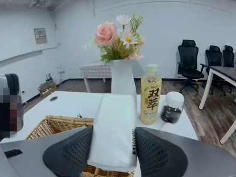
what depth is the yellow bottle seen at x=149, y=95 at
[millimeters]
About 227 mm

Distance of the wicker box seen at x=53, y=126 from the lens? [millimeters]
About 248 mm

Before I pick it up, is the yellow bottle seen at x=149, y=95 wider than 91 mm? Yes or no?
No

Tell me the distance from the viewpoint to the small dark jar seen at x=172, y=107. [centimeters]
About 24.6 cm

